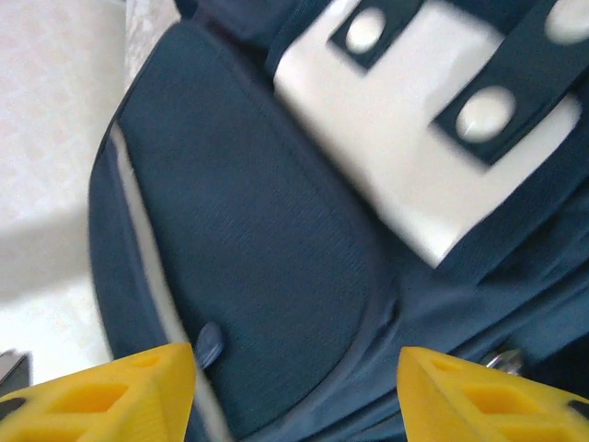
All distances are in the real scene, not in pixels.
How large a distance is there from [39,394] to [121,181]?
19.8 cm

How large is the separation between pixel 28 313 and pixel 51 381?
666 millimetres

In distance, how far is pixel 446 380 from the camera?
71mm

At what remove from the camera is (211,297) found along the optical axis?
0.561ft

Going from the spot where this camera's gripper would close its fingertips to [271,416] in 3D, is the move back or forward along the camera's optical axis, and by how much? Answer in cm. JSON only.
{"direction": "forward", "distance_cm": 4.8}

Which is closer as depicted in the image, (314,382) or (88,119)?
(314,382)

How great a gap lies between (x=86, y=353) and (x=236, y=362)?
64.5cm

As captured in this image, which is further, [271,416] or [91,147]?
[91,147]

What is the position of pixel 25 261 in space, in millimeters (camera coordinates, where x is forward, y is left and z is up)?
(586, 440, -62)

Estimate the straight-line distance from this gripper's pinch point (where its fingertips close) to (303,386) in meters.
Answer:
0.046

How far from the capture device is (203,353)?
15.9cm

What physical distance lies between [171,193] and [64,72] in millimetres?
562

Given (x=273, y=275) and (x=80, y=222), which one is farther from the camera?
(x=80, y=222)

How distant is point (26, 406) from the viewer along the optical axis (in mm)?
62

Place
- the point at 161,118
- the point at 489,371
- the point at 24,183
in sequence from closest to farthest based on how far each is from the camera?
the point at 489,371 → the point at 161,118 → the point at 24,183

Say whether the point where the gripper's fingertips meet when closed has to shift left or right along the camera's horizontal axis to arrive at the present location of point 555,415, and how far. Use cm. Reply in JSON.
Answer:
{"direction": "right", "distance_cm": 4.3}

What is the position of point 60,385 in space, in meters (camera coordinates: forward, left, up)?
(0.069, 0.045, -0.031)

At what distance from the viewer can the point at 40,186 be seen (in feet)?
1.946

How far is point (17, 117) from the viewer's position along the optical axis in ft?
1.858

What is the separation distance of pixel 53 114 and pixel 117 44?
0.176 m

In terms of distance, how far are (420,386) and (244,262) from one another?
9.9cm

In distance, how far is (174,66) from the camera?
0.223 metres

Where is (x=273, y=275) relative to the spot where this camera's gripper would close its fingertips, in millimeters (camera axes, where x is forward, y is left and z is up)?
(55, 9, 15)

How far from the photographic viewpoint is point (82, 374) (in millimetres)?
73

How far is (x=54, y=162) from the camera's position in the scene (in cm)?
60.6

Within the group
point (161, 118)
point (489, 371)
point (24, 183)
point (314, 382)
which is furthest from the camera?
point (24, 183)

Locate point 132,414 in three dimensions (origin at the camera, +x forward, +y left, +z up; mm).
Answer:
(62, 28, -33)
